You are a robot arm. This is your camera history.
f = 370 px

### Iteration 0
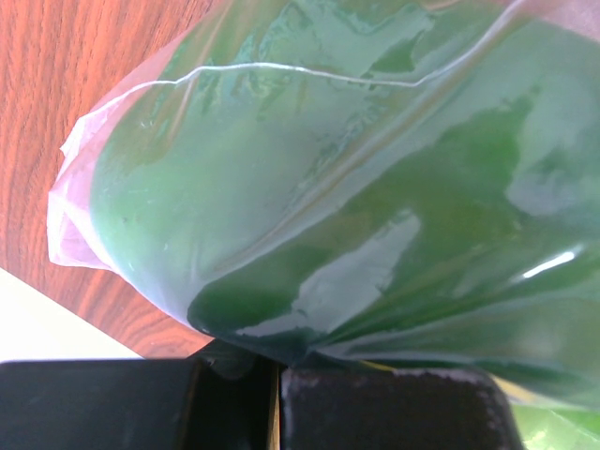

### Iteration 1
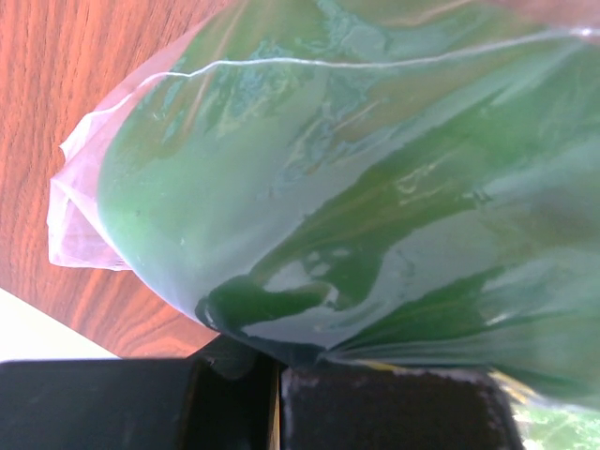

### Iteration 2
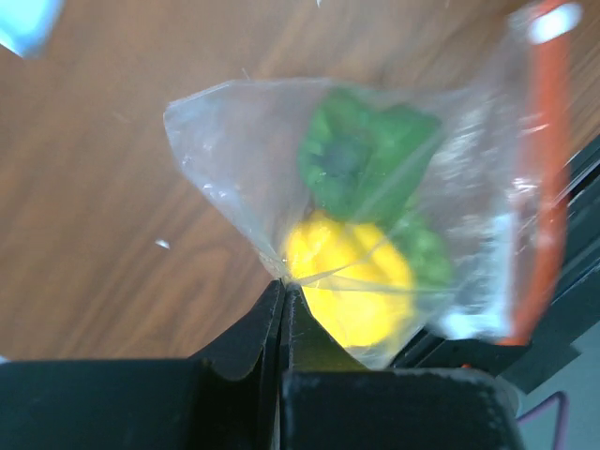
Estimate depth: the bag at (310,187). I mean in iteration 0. Depth: 2.8 inches.
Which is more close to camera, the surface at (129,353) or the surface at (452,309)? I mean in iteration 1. Closer: the surface at (452,309)
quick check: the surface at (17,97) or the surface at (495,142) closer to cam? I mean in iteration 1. Should be the surface at (495,142).
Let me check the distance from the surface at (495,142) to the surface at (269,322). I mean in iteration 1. Approximately 2.5 inches.
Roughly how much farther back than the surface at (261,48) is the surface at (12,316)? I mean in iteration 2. By about 3.8 inches.
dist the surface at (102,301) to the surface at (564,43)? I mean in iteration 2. Roughly 17.2 inches in a straight line.
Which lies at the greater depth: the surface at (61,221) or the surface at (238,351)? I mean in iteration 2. The more distant is the surface at (61,221).
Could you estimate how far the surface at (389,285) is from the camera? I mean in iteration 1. I'd say 2.9 inches.
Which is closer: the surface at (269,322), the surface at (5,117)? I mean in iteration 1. Pretty sure it's the surface at (269,322).
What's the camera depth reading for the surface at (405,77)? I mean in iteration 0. Estimated at 2.8 inches.
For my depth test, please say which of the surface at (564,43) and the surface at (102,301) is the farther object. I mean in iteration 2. Farther: the surface at (102,301)
